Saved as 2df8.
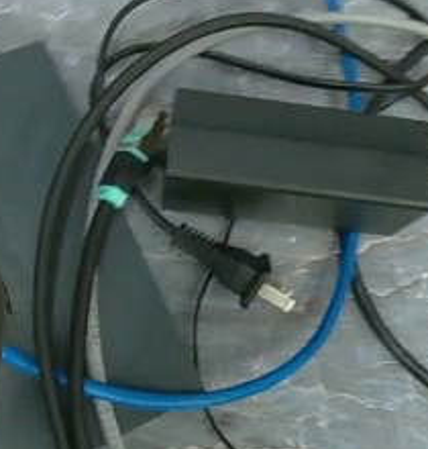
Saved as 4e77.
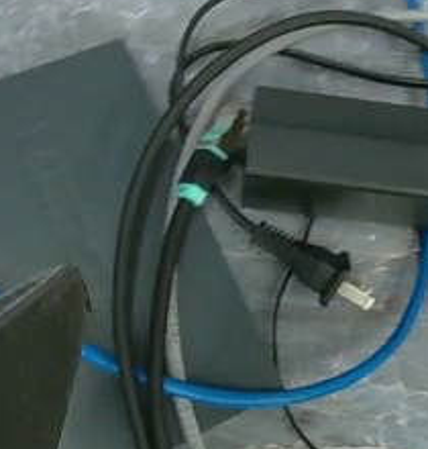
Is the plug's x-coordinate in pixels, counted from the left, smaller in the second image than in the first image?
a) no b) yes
a

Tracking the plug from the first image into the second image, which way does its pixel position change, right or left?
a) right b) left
a

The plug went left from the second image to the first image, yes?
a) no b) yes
b

